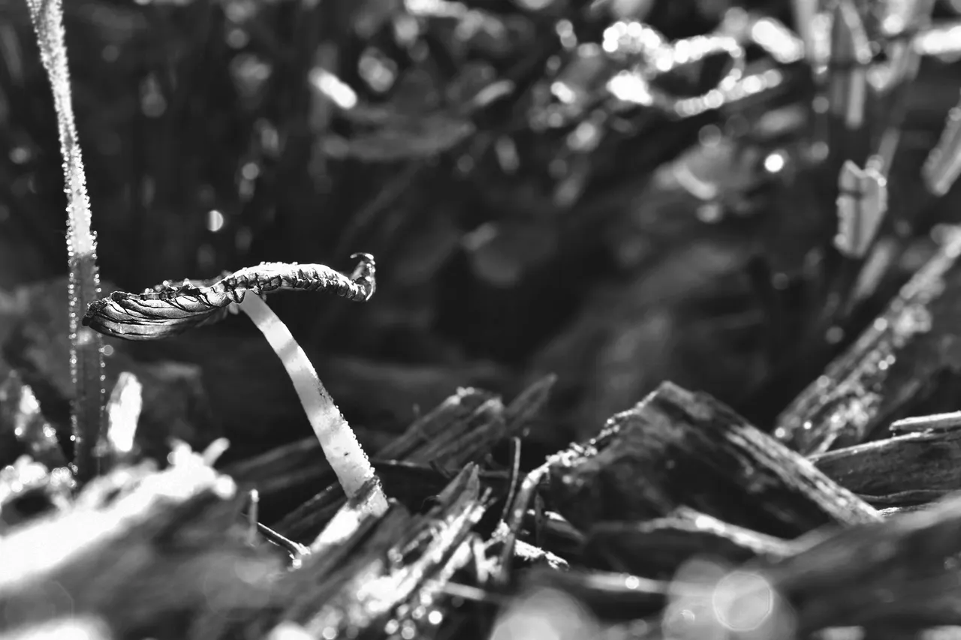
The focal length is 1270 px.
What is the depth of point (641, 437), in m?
0.11
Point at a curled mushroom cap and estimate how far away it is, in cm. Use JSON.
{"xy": [218, 297], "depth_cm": 10.0}
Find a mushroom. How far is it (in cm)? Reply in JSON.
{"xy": [233, 297], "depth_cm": 10.0}
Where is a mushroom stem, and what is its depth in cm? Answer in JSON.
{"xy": [318, 408], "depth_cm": 10.5}
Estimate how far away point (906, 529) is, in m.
0.08
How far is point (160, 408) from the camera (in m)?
0.13
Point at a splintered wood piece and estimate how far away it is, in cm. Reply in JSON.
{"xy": [700, 472], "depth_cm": 10.7}
